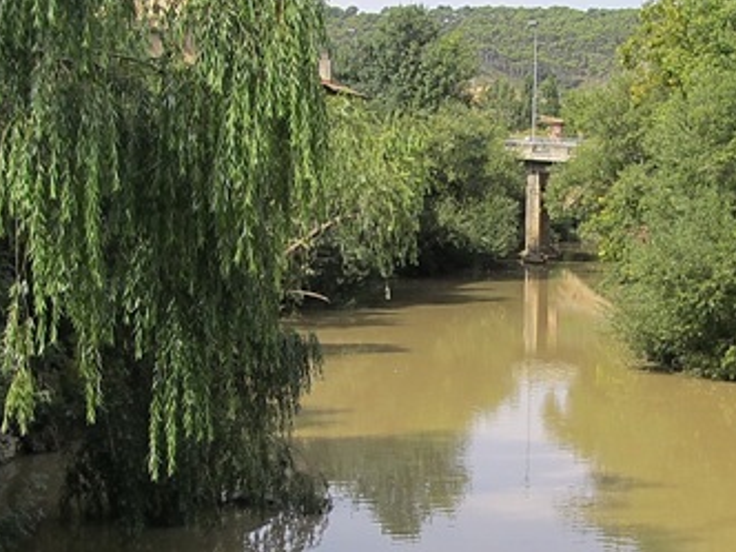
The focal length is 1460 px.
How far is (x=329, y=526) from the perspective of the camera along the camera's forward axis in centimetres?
1734

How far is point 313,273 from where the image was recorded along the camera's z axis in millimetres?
37655

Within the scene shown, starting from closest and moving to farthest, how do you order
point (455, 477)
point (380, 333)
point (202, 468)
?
point (202, 468) → point (455, 477) → point (380, 333)

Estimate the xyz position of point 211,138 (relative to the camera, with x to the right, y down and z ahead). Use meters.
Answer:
(-1.02, -0.90, 9.64)

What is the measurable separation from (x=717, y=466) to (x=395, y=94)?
121ft

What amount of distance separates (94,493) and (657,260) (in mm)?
15304

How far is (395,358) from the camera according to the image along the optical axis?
3309cm

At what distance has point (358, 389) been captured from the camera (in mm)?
28483

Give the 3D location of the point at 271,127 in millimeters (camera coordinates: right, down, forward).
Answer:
(-637, -986, 9752)

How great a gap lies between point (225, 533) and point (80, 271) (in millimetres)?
8183

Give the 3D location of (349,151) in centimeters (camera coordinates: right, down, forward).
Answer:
(-35, -239, 2819)

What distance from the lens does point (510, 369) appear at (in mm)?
32276

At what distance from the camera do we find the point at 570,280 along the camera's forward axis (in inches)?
2099

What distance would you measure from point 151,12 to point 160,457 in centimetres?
557

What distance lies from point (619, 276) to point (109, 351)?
20.9 m

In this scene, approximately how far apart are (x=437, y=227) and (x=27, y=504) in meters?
33.4

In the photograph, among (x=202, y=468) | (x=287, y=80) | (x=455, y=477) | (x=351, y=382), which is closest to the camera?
(x=287, y=80)

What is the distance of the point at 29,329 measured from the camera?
9327 millimetres

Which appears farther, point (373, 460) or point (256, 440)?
point (373, 460)

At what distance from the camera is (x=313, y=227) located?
26.9 m

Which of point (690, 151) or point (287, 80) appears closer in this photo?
point (287, 80)

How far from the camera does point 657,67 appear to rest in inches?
1637

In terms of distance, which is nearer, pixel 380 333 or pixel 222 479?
pixel 222 479
